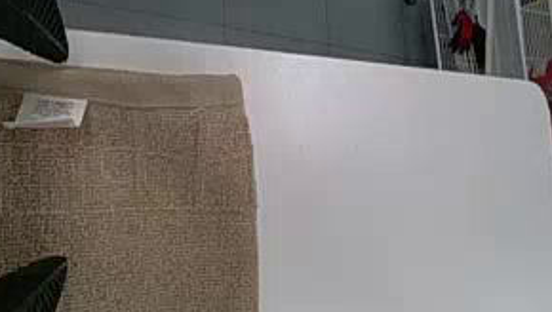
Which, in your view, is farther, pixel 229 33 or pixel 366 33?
pixel 366 33

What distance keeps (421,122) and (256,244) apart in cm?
18.3

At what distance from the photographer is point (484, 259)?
0.38m

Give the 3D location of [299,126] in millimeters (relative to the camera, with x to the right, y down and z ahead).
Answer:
(15, -19, 272)

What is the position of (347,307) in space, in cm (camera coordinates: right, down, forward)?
(4.7, 10.2, 28.3)

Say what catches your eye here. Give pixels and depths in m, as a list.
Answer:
- white tag (50, 111): 0.183 m
- towel (149, 217): 0.209 m

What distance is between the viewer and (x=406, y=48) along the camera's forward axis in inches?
65.90

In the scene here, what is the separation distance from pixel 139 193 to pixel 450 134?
0.891 feet

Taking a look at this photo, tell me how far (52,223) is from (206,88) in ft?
0.35

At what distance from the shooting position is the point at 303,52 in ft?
4.49

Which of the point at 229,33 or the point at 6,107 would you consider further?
the point at 229,33

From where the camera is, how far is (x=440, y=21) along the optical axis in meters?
1.69

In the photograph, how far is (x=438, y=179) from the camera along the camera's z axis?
1.155 ft

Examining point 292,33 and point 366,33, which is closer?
point 292,33

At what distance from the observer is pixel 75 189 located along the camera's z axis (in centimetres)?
18.9

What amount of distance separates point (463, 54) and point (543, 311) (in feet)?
4.71

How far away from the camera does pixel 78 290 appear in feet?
0.61

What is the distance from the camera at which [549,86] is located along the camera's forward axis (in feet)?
4.44
